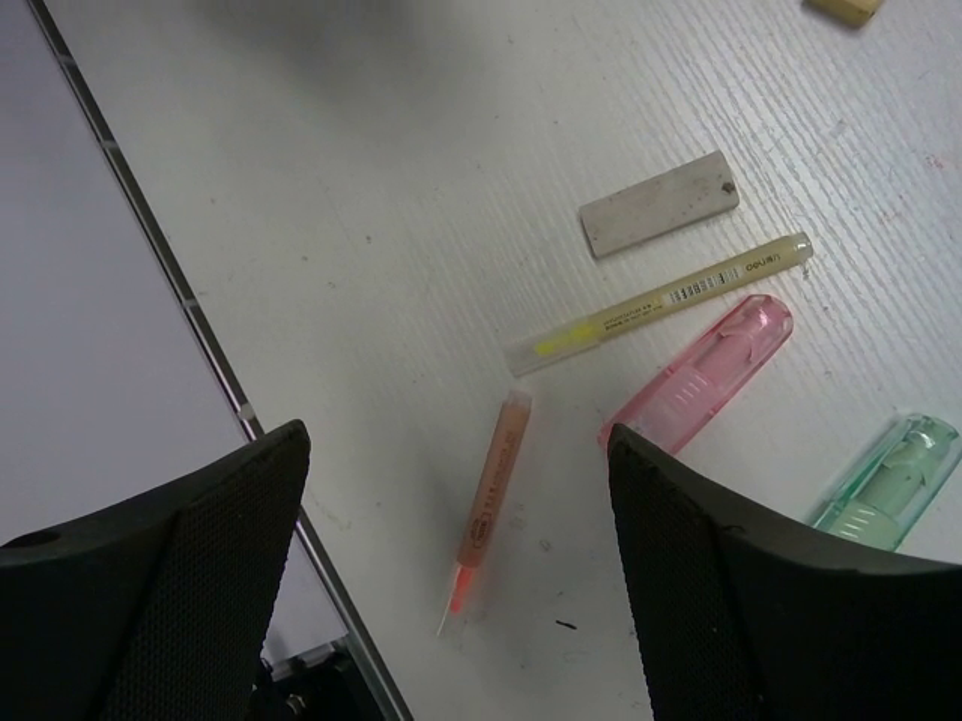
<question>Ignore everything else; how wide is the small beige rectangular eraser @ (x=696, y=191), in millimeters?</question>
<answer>20 mm.</answer>
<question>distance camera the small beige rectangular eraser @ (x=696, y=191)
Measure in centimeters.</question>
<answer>21.0 cm.</answer>
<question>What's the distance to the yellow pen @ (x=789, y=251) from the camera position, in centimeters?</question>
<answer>20.4 cm.</answer>
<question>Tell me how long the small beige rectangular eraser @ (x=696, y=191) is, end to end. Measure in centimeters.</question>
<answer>5.4 cm.</answer>
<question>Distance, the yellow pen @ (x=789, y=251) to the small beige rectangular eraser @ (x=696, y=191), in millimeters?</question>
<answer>39 mm.</answer>
